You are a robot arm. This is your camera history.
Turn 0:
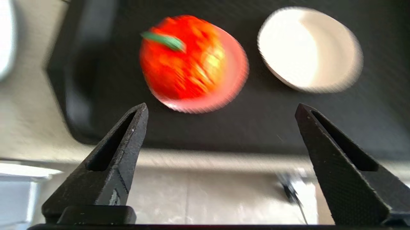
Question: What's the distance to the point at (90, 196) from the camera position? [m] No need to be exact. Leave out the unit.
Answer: 0.06

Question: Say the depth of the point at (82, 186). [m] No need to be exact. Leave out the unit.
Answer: 0.07

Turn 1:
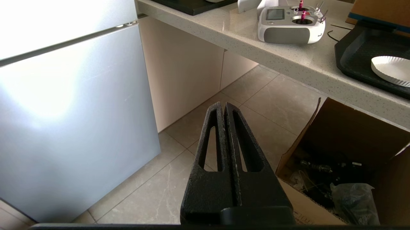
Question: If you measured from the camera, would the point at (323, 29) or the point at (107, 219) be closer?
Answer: point at (323, 29)

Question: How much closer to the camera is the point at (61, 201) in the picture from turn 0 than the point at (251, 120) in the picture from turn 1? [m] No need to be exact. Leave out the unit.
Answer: 1.47

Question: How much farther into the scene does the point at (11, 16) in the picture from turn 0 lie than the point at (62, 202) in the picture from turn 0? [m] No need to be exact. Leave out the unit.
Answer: 0.17

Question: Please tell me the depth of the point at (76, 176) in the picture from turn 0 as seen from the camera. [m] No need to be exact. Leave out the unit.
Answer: 0.07

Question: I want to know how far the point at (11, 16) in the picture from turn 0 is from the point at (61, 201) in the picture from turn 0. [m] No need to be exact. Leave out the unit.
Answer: 0.29

